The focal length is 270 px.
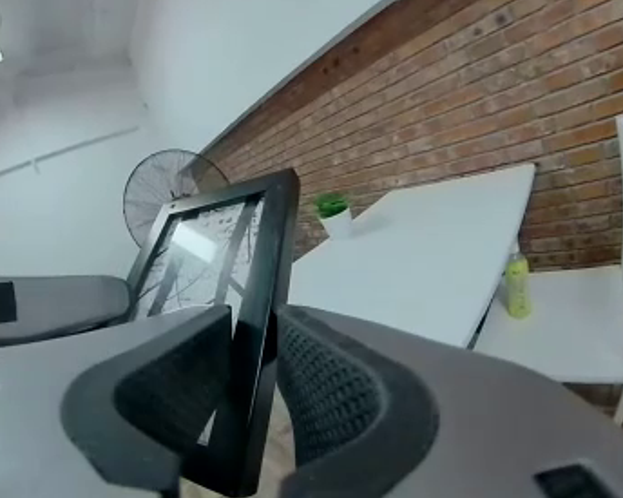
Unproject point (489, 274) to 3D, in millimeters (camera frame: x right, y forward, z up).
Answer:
(317, 478, -57)

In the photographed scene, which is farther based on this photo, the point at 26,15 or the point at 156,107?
the point at 156,107

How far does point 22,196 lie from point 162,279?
11.115 ft

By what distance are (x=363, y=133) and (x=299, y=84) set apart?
431 millimetres

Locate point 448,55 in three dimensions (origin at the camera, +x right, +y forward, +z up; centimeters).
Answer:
(49.5, 75.1, 60.9)

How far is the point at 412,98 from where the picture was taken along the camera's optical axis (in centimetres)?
92.8

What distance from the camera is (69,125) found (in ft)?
6.895

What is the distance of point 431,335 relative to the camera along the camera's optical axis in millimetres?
424

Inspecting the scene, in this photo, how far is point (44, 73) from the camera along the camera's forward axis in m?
1.785

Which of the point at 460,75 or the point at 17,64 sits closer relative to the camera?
the point at 460,75

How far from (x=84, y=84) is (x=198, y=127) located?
1957 millimetres

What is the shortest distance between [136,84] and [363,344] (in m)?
3.810

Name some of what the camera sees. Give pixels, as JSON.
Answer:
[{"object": "green bottle", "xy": [517, 285]}]

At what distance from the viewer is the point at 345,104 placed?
1130 mm

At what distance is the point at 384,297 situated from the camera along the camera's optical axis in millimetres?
564

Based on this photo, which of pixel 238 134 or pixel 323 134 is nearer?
pixel 323 134

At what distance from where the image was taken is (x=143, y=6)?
154.4 centimetres

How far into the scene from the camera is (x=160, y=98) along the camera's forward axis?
87.98 inches
